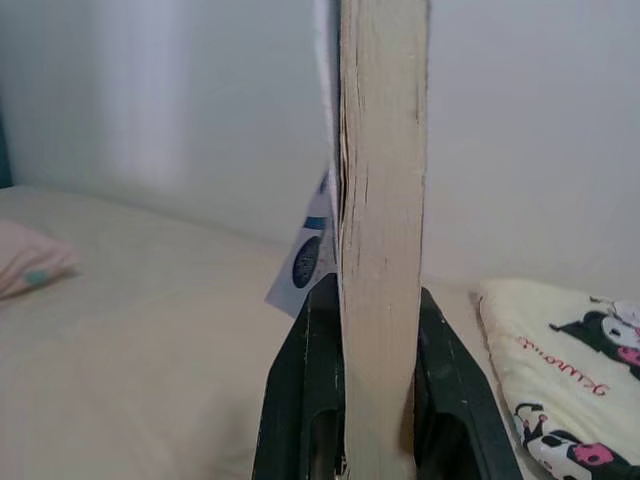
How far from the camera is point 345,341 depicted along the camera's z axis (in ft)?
0.228

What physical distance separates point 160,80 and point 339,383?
3.338 feet

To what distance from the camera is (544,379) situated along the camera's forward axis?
0.635 m

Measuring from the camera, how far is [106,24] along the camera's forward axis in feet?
2.972

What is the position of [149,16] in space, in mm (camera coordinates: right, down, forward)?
(-377, -485, 884)

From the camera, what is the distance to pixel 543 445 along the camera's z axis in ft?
1.748

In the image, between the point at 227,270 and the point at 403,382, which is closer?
the point at 403,382

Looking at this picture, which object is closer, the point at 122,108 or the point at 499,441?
the point at 499,441

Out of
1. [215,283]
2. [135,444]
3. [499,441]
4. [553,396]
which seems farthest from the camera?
[215,283]

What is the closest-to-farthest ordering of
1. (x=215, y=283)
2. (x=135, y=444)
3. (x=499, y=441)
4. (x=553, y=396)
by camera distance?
(x=499, y=441)
(x=135, y=444)
(x=553, y=396)
(x=215, y=283)

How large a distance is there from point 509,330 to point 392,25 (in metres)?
0.782

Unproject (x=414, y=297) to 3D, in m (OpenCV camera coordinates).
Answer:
(0.016, 0.010, 0.069)

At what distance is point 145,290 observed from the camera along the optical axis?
2.542ft

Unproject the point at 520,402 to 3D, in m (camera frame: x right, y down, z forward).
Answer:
(0.297, 0.246, 0.601)

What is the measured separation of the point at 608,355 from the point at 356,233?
0.858 m

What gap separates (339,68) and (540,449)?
62.6cm

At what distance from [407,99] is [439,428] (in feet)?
0.177

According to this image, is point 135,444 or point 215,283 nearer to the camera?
point 135,444

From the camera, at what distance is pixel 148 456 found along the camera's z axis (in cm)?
48.4

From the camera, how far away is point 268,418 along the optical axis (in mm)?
62

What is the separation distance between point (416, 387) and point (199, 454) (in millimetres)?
517

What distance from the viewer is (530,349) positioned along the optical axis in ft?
2.289

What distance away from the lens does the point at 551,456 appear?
519mm
